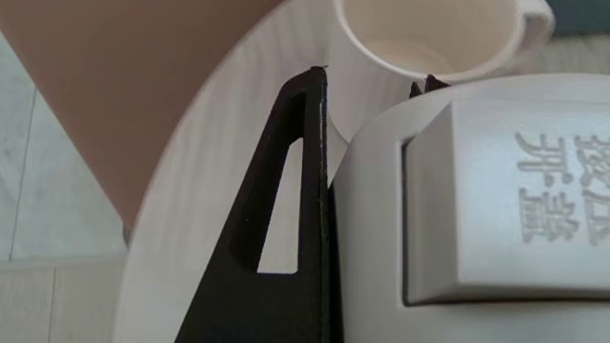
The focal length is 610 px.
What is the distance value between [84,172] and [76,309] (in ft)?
0.882

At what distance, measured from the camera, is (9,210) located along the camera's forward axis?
1171mm

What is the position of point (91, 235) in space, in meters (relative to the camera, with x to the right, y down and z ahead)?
(-0.397, 0.117, 1.155)

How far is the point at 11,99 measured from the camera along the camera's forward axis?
1278 mm

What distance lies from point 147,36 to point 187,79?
7.8cm

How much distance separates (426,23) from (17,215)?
1.040 meters

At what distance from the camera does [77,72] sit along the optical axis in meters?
0.613

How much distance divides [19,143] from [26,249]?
0.759 feet

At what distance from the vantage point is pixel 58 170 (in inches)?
47.66

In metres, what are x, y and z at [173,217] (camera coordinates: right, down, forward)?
(-0.072, 0.025, 0.338)

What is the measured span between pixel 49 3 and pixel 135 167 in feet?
1.093

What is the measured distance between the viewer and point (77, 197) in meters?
1.188

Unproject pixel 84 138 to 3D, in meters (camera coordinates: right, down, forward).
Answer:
(-0.266, -0.042, 0.736)

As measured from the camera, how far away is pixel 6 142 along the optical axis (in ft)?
4.046

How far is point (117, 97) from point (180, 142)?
332 mm

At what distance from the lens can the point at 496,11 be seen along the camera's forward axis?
306mm

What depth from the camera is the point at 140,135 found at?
2.426 feet

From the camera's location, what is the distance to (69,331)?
3.537 ft
